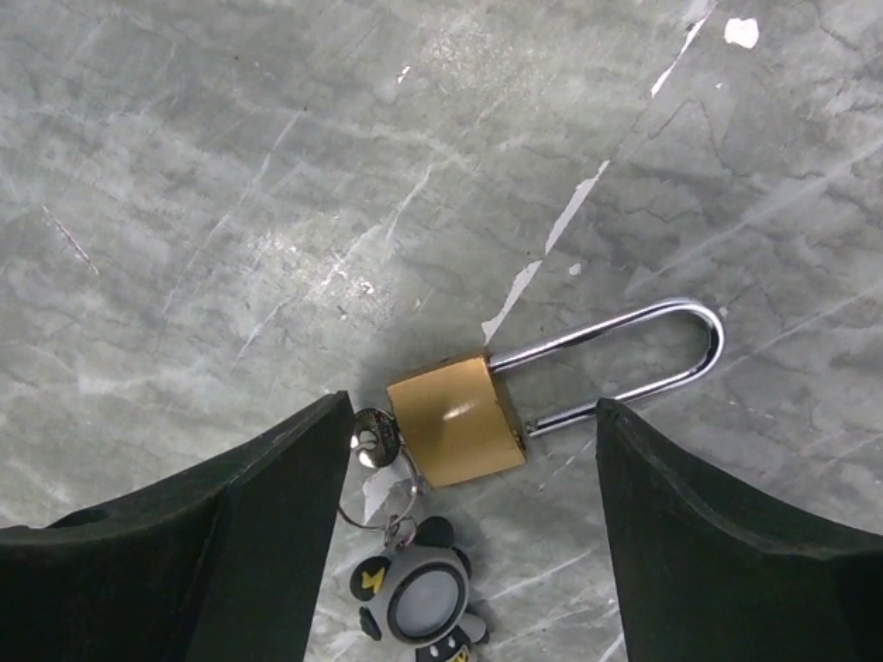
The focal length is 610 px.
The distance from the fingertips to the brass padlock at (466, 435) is 0.7 centimetres.
